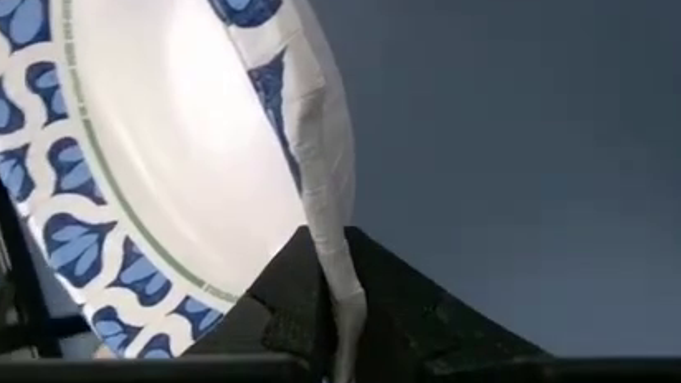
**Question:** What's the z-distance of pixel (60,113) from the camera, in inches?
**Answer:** Pixel (60,113) sits about 6.9 inches away.

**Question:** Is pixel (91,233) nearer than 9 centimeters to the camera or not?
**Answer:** nope

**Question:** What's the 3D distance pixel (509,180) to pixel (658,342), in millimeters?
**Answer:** That's roughly 62 millimeters.

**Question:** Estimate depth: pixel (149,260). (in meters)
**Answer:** Somewhere near 0.175 meters.

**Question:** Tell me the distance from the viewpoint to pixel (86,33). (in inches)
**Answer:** That's 6.7 inches.

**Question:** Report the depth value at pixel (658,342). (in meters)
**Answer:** Somewhere near 0.165 meters.

